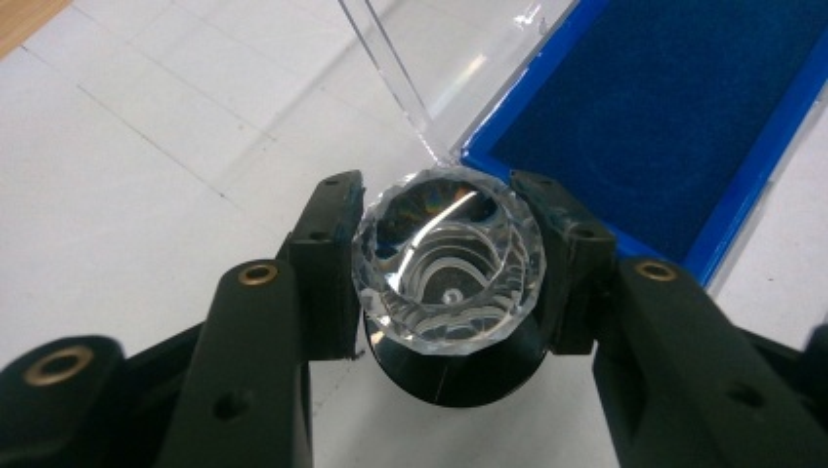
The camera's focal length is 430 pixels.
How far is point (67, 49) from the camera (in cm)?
20.5
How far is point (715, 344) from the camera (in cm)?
6.1
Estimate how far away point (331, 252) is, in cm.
8.1
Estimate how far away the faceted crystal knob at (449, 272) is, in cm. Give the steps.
Real size ≈ 4.1 cm
Endpoints: (449, 168), (449, 353)
Apparent size = 353 − 168 = 185 px
Distance = focal length × real size ÷ apparent size = 430 × 4.1 ÷ 185 = 9.5 cm
